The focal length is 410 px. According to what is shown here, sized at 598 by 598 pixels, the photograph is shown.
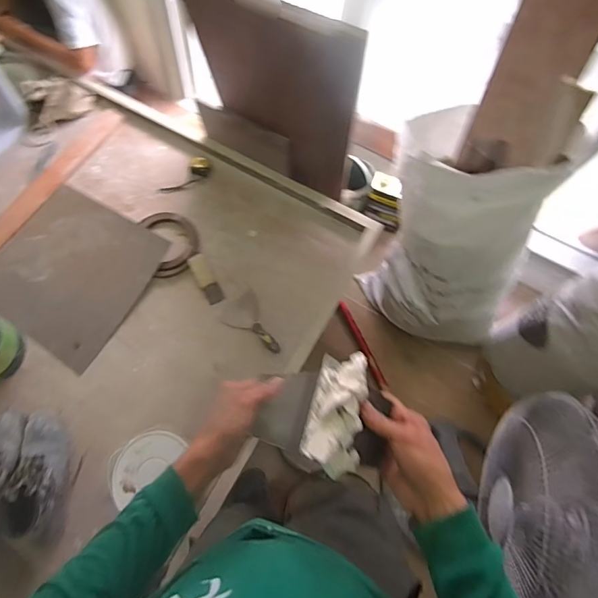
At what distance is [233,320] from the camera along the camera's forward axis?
48.22 inches

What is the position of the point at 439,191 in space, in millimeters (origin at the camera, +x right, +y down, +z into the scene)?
(346, -279, 1072)

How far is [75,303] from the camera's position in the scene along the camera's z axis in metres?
1.16

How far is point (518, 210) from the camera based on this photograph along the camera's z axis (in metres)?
1.10

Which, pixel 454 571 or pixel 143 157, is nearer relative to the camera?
pixel 454 571

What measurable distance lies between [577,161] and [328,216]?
0.65 m

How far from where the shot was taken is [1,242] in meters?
1.22

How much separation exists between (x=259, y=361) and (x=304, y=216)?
0.50 metres

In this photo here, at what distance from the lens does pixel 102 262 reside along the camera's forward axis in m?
1.22

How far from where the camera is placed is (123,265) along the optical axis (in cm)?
122.7

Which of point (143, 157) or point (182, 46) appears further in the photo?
point (182, 46)

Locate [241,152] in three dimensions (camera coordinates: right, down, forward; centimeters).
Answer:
(-19.6, -50.0, 133.0)

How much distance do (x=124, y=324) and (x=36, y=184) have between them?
618mm

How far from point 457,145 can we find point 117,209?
107.2 centimetres

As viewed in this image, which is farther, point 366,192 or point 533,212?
point 366,192

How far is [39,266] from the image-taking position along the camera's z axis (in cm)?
117.8

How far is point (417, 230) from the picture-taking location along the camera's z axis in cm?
126.3

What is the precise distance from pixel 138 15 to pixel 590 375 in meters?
2.02

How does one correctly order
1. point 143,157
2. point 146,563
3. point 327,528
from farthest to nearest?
point 143,157
point 327,528
point 146,563

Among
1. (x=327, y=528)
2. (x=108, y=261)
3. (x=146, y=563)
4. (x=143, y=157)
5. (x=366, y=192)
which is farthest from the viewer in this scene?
(x=366, y=192)

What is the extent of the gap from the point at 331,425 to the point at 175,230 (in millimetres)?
998

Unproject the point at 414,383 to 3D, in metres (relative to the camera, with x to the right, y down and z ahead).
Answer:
(0.415, 0.301, 1.680)

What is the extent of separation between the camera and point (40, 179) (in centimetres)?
129.1
